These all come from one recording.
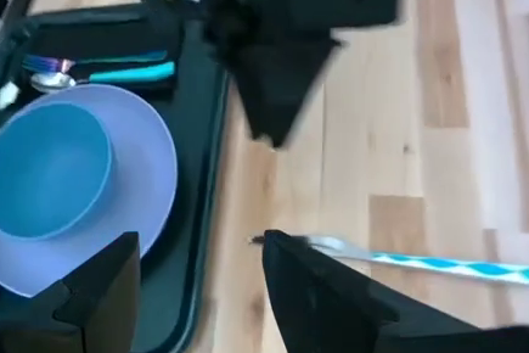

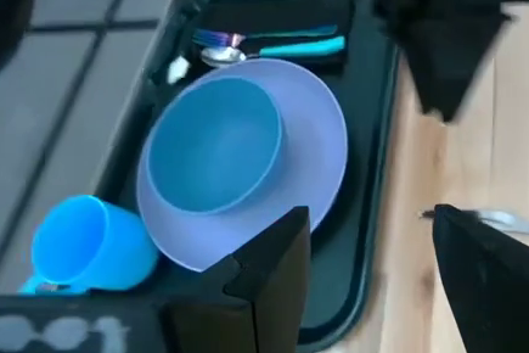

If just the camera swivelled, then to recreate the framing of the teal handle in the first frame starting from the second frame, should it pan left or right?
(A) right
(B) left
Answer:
(A) right
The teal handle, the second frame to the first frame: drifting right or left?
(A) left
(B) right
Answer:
(A) left
